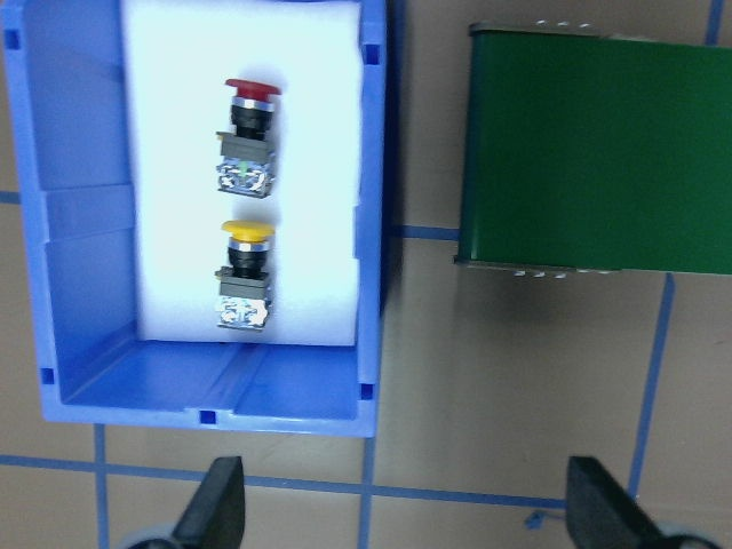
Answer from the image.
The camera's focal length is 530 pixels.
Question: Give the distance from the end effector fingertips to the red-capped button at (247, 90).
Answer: 295 mm.

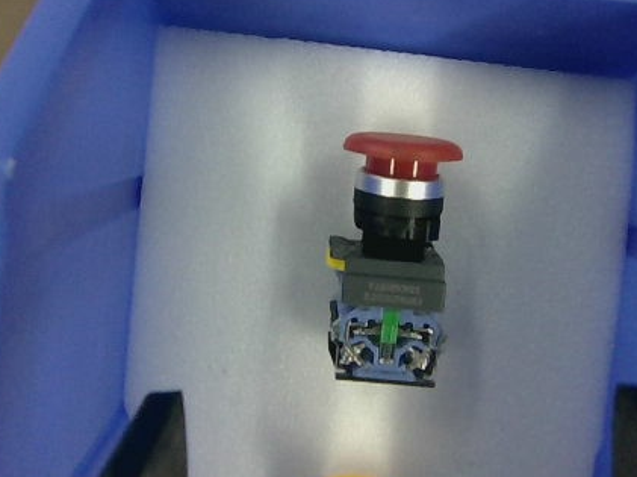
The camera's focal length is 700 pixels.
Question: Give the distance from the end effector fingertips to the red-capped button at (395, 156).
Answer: 81 mm.

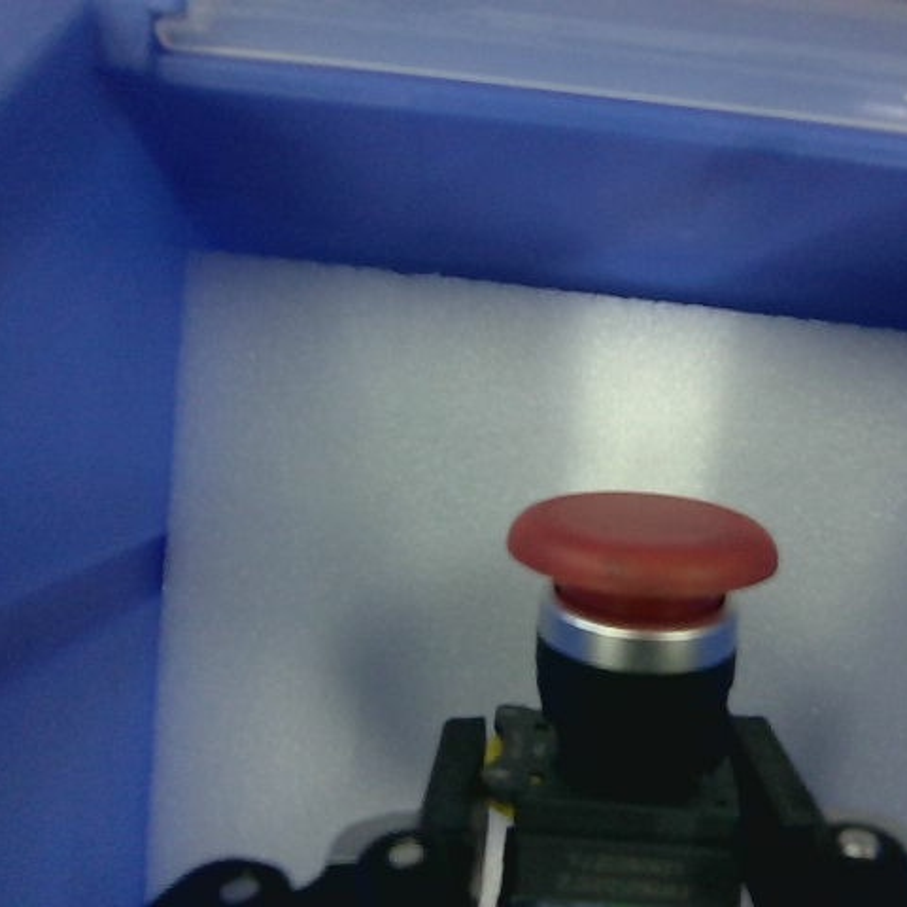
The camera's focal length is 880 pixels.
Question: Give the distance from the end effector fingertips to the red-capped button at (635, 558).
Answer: 48 mm.

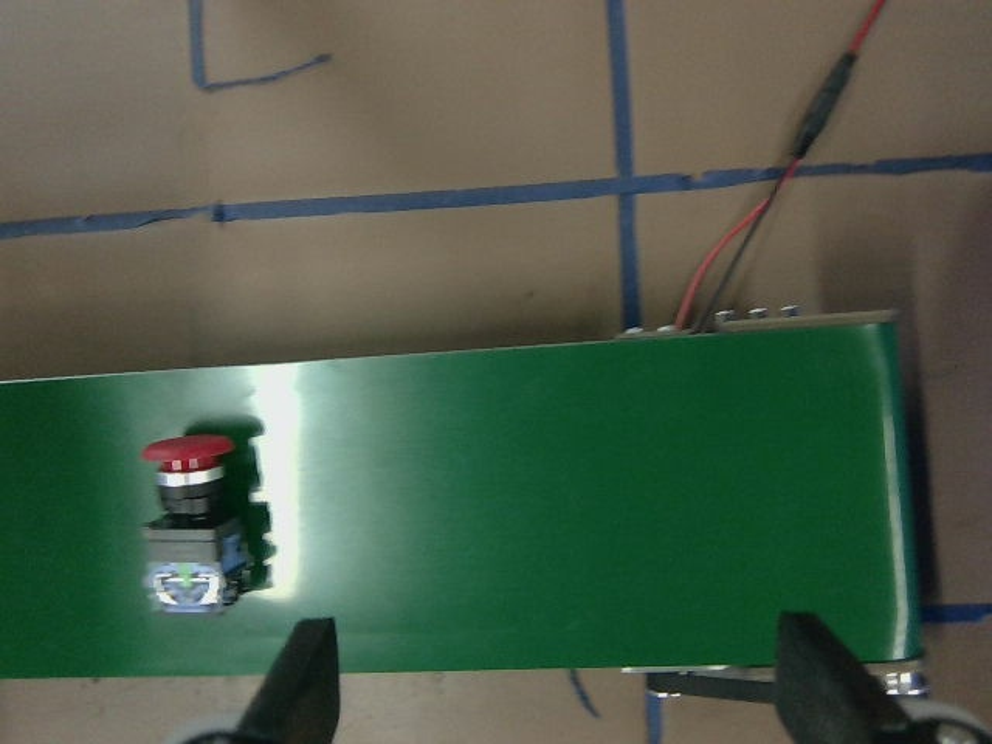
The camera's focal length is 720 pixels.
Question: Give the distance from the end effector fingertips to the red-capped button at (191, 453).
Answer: 231 mm.

